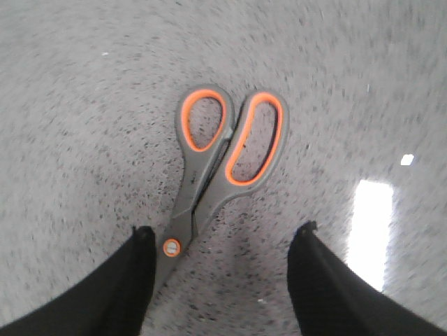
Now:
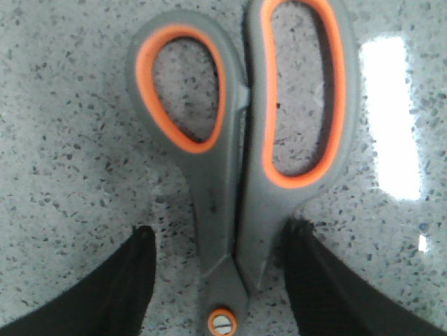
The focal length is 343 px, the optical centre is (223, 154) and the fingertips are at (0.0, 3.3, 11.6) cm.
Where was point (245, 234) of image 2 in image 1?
[203, 201]
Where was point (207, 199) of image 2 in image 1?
[191, 176]
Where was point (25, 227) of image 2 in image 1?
[83, 161]
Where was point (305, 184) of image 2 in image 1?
[242, 185]
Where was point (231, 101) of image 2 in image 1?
[222, 133]
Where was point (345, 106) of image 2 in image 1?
[273, 153]
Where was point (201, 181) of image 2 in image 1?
[192, 166]
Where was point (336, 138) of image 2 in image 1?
[264, 169]
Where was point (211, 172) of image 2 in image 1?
[199, 163]
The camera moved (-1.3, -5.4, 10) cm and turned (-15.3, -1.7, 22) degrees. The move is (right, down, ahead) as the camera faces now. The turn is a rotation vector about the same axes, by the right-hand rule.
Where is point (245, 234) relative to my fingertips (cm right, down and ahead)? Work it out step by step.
Match in image 1: (203, 201)
Lens distortion: small
Corrected for the turn = (203, 201) rotated by (15.3, 1.7, -22) degrees = (215, 113)
Shift in y = 113 - 234 = -121 px
Pixels from centre = 113 - 154 = -41 px
Depth = (focal length · move down - pixels from centre · move ahead) / shift = (343 · (-5.4) - (-41) · 10) / (-121) = (-1852.2 - (-410)) / (-121) = -1442.2 / (-121) = 11.9 cm
Right of the camera = (x - centre x) · depth / focal length = (245 - 223) · 11.9 / 343 = 0.8 cm
Down from the camera = (y - centre y) · depth / focal length = (234 - 154) · 11.9 / 343 = 2.8 cm
Offset = (right, down, depth) - fingertips = (0.8, 2.8, 11.9) - (0.0, 3.3, 11.6) = (0.8, -0.5, 0.3) cm
Between the fingers? yes
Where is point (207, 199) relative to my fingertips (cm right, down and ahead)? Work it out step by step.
Match in image 1: (191, 176)
Lens distortion: small
Corrected for the turn = (191, 176) rotated by (15.3, 1.7, -22) degrees = (194, 94)
Shift in y = 94 - 199 = -105 px
Pixels from centre = 94 - 154 = -60 px
Depth = (focal length · move down - pixels from centre · move ahead) / shift = (343 · (-5.4) - (-60) · 10) / (-105) = (-1852.2 - (-600)) / (-105) = -1252.2 / (-105) = 11.9 cm
Right of the camera = (x - centre x) · depth / focal length = (207 - 223) · 11.9 / 343 = -0.6 cm
Down from the camera = (y - centre y) · depth / focal length = (199 - 154) · 11.9 / 343 = 1.6 cm
Offset = (right, down, depth) - fingertips = (-0.6, 1.6, 11.9) - (0.0, 3.3, 11.6) = (-0.6, -1.7, 0.3) cm
Between the fingers? maybe
